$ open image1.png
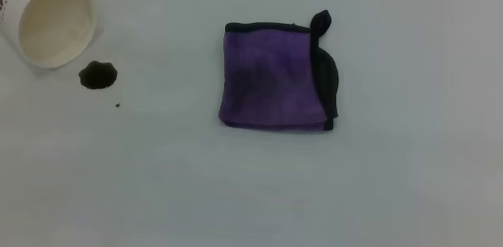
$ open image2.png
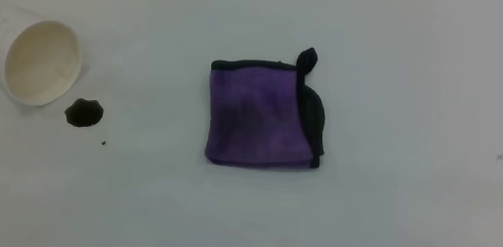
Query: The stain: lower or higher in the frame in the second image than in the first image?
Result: lower
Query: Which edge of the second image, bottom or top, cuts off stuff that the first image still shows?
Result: bottom
